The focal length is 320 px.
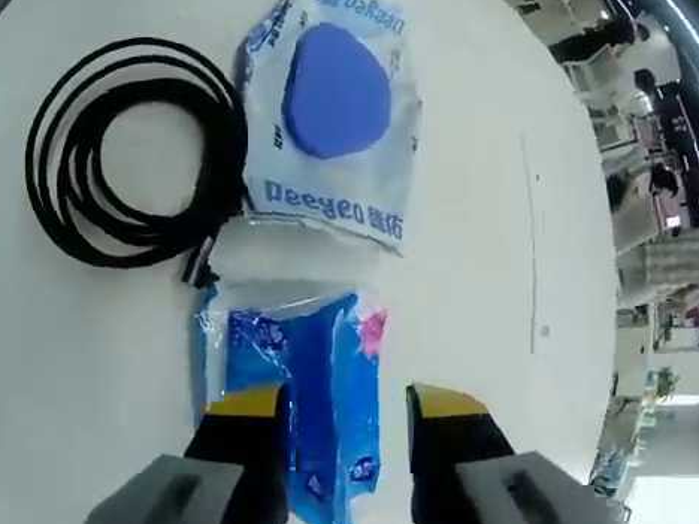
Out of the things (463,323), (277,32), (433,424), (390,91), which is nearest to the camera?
(433,424)

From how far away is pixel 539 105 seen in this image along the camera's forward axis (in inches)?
16.61

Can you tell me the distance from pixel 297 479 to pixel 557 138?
607 millimetres

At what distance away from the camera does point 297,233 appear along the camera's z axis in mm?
173

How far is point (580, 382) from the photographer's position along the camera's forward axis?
0.410m

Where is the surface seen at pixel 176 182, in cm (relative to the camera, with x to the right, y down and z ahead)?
(-8.7, -3.9, 13.8)

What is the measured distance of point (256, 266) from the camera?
0.158m

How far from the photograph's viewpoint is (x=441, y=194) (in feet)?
0.792

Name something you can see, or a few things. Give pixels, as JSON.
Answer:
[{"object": "white table", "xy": [45, 393]}, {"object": "coiled black cable", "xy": [127, 153]}]

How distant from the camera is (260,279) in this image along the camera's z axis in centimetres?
15.9

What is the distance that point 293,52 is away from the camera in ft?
0.578

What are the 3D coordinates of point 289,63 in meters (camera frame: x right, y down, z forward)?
(-0.040, -0.129, 0.174)

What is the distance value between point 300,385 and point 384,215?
108 millimetres

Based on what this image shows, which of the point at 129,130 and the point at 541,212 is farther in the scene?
the point at 541,212

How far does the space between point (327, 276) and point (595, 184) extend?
0.753m

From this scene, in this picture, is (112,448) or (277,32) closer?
(112,448)

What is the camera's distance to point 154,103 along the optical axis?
0.131 meters

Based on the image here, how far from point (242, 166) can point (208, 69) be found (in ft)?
0.244
